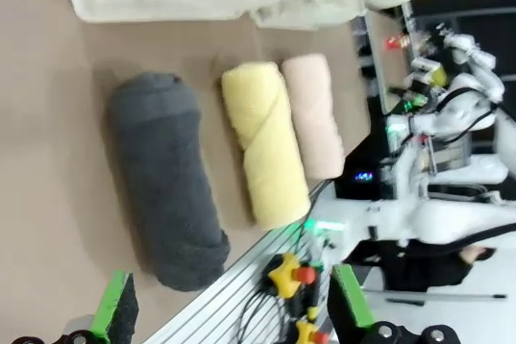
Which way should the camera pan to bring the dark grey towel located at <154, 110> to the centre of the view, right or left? left
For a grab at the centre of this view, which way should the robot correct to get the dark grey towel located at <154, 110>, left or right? left
